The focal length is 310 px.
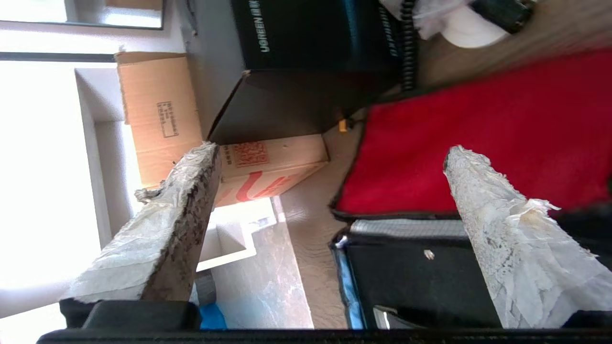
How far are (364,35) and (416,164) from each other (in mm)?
176

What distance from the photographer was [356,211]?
1.297ft

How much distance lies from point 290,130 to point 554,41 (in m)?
0.379

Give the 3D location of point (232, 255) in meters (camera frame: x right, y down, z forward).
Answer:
(-0.211, 0.229, 0.886)

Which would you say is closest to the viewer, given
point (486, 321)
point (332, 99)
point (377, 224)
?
point (486, 321)

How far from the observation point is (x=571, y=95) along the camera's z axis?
28.0cm

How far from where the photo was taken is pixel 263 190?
28.40 inches

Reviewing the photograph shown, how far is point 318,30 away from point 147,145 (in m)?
0.340

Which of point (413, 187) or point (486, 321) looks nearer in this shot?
point (486, 321)

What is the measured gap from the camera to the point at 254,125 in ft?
1.600

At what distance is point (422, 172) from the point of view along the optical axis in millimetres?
353

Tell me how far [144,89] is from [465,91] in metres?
0.508

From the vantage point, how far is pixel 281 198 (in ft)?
2.867

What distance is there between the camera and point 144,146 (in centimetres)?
51.5

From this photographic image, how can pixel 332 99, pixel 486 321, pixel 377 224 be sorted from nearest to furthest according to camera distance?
pixel 486 321 → pixel 377 224 → pixel 332 99

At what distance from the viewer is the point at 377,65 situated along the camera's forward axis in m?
0.399

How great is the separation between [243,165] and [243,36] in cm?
27.1

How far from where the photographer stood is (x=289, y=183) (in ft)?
2.441

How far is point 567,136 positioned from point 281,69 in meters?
0.281

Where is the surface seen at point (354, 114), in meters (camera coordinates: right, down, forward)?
(0.085, -0.108, 0.552)

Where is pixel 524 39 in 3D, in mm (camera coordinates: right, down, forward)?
(225, -140, 316)

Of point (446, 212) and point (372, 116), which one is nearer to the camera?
point (446, 212)
